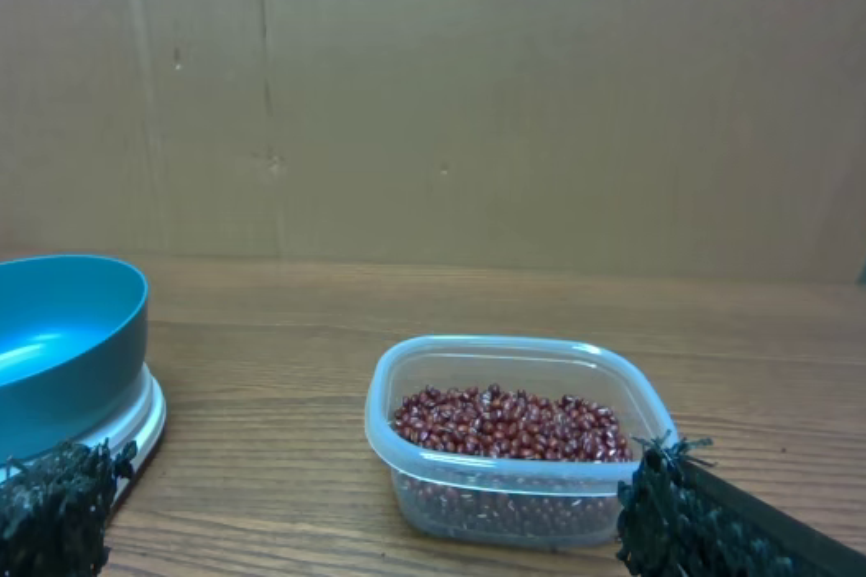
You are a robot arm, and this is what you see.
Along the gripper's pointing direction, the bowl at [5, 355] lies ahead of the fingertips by 9.7 inches.
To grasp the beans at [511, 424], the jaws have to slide right.
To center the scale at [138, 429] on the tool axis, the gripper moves 6.0 inches left and 6.2 inches down.
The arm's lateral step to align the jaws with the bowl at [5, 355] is 10.5 inches left.
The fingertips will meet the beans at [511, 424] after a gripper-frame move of 3.1 inches right, 5.3 inches down and 6.9 inches forward.
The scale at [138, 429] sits 13.3 inches from the camera.
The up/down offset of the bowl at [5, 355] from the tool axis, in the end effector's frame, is 5.3 inches down.
